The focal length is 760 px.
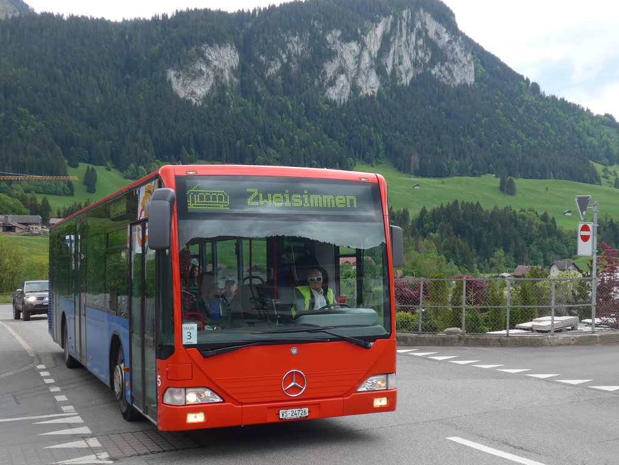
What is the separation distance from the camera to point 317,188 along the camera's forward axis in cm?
752

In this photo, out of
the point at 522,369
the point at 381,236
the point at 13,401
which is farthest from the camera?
the point at 522,369

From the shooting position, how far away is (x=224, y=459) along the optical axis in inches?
269

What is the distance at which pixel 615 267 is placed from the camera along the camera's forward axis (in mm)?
20289

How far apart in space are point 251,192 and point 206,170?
47 cm

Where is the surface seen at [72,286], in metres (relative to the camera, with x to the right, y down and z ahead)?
(-4.05, 0.92, 12.99)

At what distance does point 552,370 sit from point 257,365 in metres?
7.94

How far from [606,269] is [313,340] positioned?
50.9 ft

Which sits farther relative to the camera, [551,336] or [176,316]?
[551,336]

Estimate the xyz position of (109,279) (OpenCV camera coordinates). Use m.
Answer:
(-2.48, 0.59, 9.44)

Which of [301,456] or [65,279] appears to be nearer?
[301,456]

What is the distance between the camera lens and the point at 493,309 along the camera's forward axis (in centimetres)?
1980

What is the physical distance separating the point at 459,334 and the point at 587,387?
24.3 feet

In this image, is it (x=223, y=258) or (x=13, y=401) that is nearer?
(x=223, y=258)

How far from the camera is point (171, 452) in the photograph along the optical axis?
7.08 metres

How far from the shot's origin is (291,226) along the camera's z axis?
7.31m

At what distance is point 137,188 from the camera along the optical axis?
8122 millimetres

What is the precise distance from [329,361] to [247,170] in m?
2.01

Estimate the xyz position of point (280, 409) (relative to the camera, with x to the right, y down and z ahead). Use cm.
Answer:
(-27, 164, 698)

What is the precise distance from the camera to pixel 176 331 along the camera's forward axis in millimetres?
6741

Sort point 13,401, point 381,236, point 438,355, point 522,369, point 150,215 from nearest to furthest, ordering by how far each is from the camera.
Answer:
point 150,215 → point 381,236 → point 13,401 → point 522,369 → point 438,355

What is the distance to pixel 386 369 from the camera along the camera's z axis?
751cm

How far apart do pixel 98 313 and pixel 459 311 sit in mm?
12694
